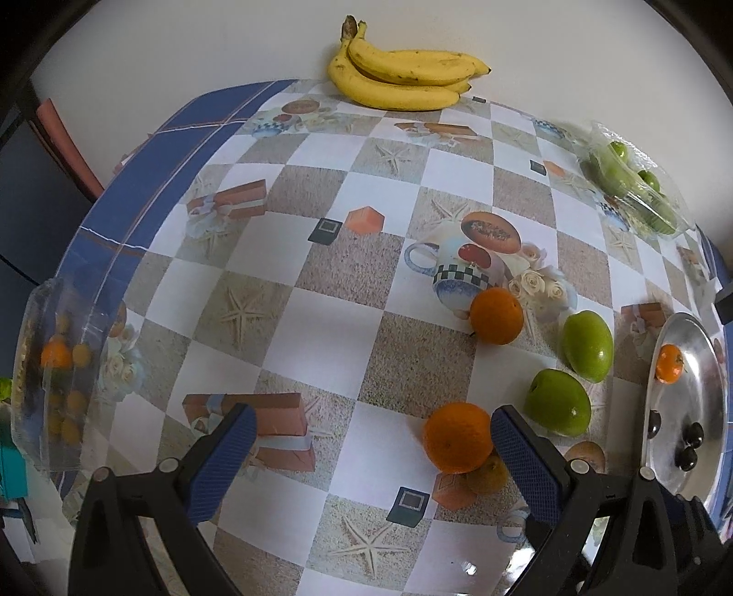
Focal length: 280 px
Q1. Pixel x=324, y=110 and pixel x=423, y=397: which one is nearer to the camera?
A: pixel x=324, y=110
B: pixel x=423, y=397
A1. B

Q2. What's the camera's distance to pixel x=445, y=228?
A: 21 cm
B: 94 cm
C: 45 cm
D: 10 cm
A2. A

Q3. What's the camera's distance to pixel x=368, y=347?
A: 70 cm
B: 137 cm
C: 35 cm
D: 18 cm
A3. D

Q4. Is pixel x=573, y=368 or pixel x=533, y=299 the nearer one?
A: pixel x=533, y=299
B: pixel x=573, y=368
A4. B

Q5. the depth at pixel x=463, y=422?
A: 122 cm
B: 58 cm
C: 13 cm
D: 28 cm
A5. C

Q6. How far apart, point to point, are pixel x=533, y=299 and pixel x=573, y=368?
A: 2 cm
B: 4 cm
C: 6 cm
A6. C

